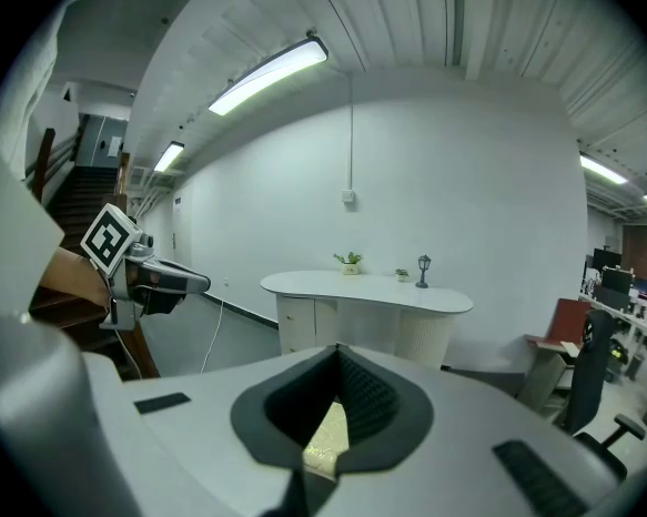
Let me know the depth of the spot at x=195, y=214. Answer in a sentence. Seen from the camera, the spot at x=195, y=214 lies at a depth of 260.8 cm.
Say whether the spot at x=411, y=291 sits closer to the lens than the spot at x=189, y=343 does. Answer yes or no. yes
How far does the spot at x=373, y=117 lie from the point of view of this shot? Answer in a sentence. From where the picture was taken, the spot at x=373, y=117 is about 111.7 cm away.
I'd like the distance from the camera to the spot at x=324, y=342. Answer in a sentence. The spot at x=324, y=342 has a depth from the camera of 98.9 cm.
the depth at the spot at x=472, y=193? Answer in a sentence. Looking through the camera, the spot at x=472, y=193 is about 86.5 cm away.
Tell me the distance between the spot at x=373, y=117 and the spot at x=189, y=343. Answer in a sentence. The segment joining the spot at x=373, y=117 and the spot at x=189, y=343 has a length of 282.1 cm.
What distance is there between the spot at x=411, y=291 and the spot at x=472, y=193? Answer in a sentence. A straight line from the spot at x=411, y=291 to the spot at x=472, y=193 would be 82.4 cm long.
